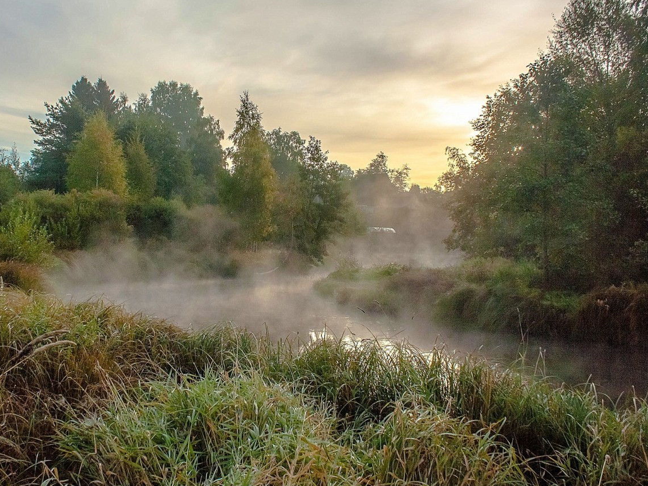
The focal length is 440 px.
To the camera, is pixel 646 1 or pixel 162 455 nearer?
pixel 162 455

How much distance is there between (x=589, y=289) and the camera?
34.7ft

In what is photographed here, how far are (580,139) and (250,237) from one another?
12.2 m

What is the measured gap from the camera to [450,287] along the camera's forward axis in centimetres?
1311

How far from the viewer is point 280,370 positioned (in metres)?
4.69

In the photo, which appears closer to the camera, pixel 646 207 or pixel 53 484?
pixel 53 484

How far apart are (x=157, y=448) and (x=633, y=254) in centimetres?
1036

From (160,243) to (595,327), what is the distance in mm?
14302

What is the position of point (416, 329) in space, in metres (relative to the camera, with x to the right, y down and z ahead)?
(2.21, 2.09, 10.96)

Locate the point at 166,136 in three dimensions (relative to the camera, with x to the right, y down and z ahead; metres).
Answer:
(-10.86, -7.36, 29.83)

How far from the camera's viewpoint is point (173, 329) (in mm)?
5598

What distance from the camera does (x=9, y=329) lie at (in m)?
4.11

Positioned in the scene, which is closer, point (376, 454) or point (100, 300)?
point (376, 454)

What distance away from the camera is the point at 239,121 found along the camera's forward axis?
1877 cm

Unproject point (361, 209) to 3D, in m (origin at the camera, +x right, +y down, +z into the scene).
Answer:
(2.37, -2.17, 28.98)

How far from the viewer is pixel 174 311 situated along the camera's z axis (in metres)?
10.3

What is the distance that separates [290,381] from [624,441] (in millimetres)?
2743

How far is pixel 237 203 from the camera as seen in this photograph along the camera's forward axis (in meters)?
18.5

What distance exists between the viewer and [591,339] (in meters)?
9.70

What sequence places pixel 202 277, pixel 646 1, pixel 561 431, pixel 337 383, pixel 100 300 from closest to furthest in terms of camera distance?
1. pixel 561 431
2. pixel 337 383
3. pixel 100 300
4. pixel 646 1
5. pixel 202 277

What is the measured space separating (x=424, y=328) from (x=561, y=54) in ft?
32.0

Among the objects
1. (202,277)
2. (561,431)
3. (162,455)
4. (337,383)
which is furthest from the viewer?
(202,277)

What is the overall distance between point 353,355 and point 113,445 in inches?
100
